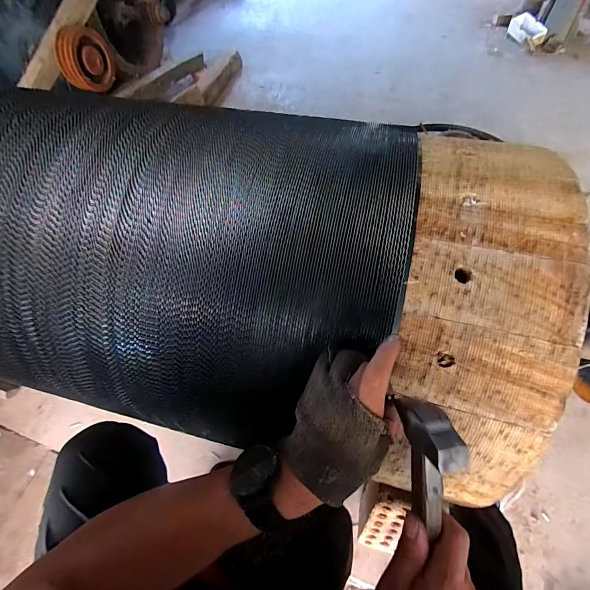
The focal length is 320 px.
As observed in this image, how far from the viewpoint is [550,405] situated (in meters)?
0.31

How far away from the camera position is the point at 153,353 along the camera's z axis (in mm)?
385

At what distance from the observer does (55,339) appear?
413 millimetres

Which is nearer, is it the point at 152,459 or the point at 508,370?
the point at 508,370

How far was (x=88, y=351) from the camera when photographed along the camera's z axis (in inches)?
16.23

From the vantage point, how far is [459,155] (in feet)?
1.28

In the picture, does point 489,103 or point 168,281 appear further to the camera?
point 489,103

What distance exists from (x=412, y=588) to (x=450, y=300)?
24.3 cm

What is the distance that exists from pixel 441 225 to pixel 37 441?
1.14 m

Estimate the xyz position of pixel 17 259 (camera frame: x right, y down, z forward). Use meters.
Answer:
(-0.346, -0.045, 0.394)

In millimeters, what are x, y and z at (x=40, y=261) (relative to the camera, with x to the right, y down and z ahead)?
(-312, -41, 386)

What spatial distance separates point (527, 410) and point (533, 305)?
105 millimetres

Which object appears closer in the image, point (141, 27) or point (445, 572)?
point (445, 572)

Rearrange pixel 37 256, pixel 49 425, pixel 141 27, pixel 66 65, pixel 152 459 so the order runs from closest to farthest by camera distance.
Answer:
pixel 37 256
pixel 152 459
pixel 49 425
pixel 66 65
pixel 141 27

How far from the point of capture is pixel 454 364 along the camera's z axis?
12.62 inches

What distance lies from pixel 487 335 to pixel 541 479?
2.562 ft

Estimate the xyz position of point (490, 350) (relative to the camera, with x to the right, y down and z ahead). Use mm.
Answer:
(194, 55, 313)

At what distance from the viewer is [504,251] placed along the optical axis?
0.32 meters

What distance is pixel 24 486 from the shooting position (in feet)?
2.64

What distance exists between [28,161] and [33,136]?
0.05m

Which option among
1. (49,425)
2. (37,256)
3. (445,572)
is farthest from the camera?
(49,425)

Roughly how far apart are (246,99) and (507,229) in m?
1.94

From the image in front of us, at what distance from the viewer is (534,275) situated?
0.31m
